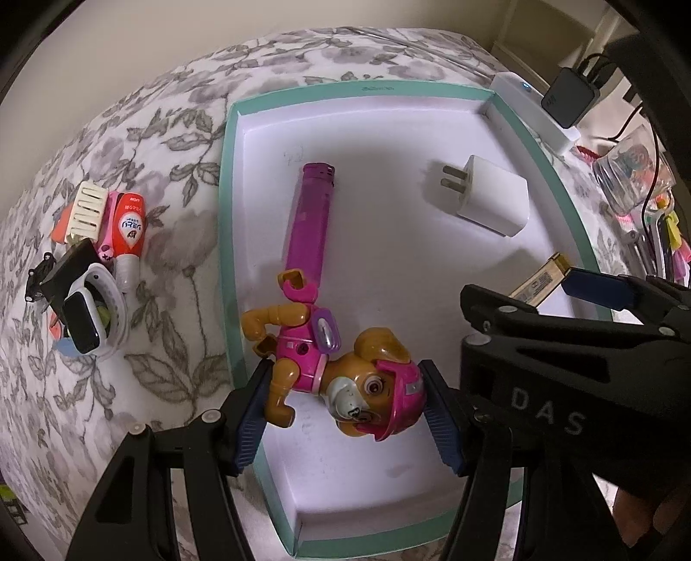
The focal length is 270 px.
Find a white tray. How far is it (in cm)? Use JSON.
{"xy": [401, 256], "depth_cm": 14.9}
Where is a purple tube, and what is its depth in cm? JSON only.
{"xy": [308, 236], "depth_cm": 14.1}
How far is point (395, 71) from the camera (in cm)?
20.3
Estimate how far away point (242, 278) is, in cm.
14.4
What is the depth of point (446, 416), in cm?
7.9
